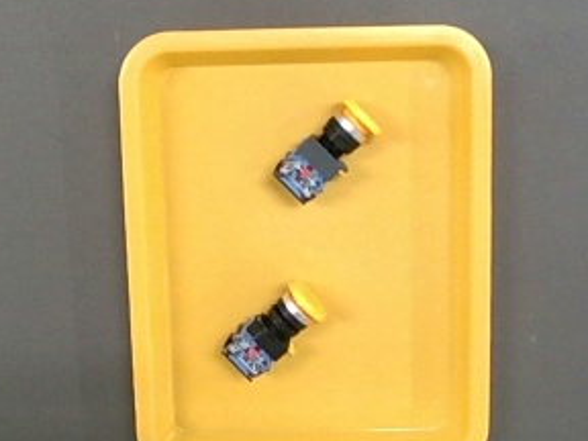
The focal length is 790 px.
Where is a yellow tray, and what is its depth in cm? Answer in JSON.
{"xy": [376, 390], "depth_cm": 61.3}
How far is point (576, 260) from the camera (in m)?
0.600
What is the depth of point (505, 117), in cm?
59.0
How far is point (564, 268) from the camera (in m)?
0.601
